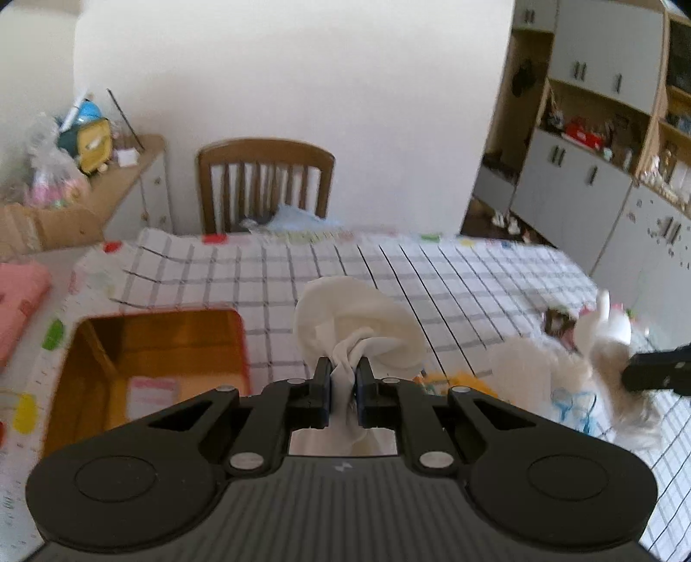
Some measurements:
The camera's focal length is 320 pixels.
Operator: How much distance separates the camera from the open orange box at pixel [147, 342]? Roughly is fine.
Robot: 12 inches.
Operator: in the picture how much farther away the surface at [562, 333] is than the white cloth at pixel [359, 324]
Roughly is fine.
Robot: 9 inches.
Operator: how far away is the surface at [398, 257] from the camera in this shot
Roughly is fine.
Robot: 21 inches.
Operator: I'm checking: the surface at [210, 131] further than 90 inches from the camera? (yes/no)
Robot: No.
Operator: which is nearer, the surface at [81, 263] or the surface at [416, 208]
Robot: The surface at [81, 263].
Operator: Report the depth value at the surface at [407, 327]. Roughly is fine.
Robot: 7 inches.
